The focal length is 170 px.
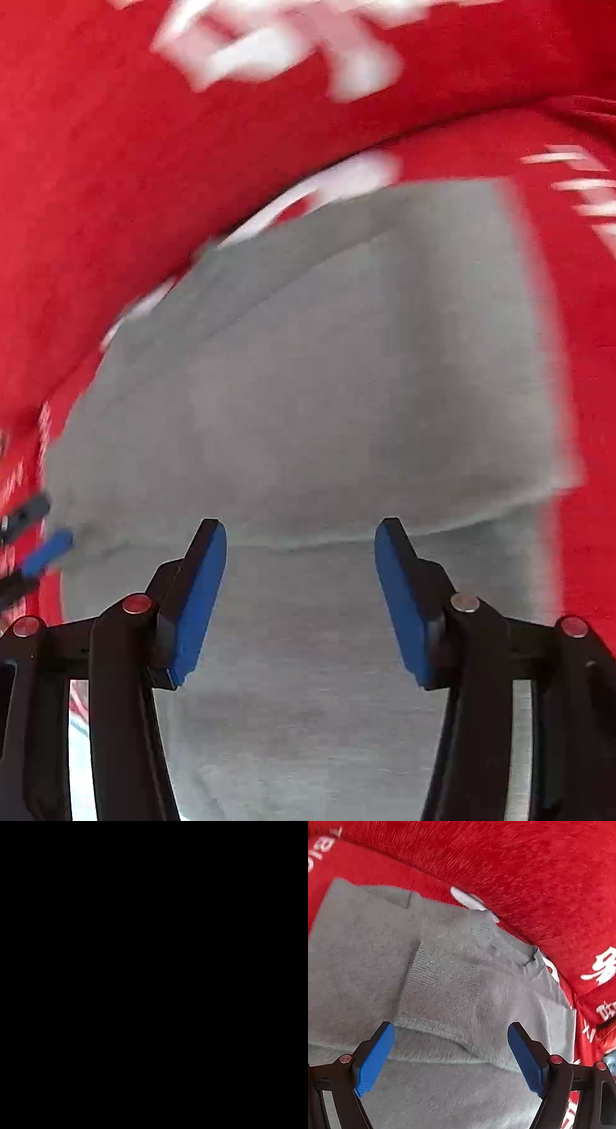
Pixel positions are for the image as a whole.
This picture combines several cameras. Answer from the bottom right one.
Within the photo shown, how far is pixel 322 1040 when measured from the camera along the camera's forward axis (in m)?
0.083

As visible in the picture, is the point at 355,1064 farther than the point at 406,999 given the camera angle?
No

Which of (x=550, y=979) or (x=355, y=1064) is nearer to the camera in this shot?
(x=355, y=1064)

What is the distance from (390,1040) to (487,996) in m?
0.112

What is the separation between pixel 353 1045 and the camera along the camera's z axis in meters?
0.098

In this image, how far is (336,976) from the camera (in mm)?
101

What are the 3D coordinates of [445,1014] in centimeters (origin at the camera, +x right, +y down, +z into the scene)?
(-1.4, 3.4, 14.4)

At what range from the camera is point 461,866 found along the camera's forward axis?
18.3 centimetres

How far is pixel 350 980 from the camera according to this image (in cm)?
10.9

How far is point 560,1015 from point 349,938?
357 mm

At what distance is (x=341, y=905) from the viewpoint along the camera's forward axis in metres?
0.117

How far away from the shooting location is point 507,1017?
0.620ft

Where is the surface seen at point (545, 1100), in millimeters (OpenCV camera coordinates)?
(34, 49, 48)

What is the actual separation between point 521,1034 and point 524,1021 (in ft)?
0.397

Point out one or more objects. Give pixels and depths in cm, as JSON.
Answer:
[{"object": "cover", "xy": [533, 857], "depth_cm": 15.2}, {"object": "sweater", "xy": [438, 983], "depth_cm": 15.4}]

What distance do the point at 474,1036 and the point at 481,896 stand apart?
0.624 feet

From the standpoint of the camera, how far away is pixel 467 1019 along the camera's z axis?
0.156 metres

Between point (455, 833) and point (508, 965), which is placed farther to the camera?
point (508, 965)
